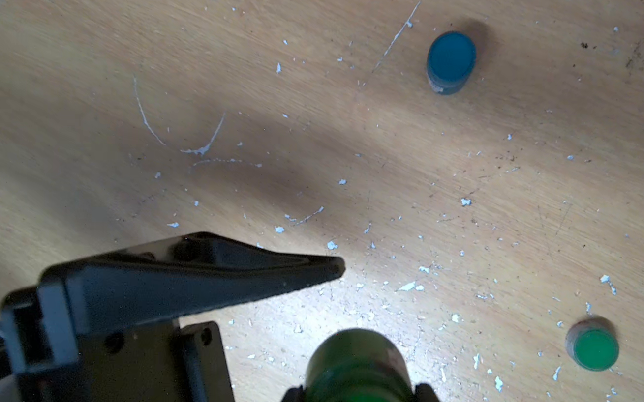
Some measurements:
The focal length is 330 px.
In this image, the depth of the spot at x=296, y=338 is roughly 0.299m.
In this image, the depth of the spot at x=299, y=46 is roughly 0.291m.
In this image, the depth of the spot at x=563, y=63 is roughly 0.241m.
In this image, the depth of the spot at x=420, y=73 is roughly 0.267m.
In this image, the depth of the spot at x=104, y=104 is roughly 0.340m.
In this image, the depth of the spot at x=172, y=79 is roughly 0.321m.
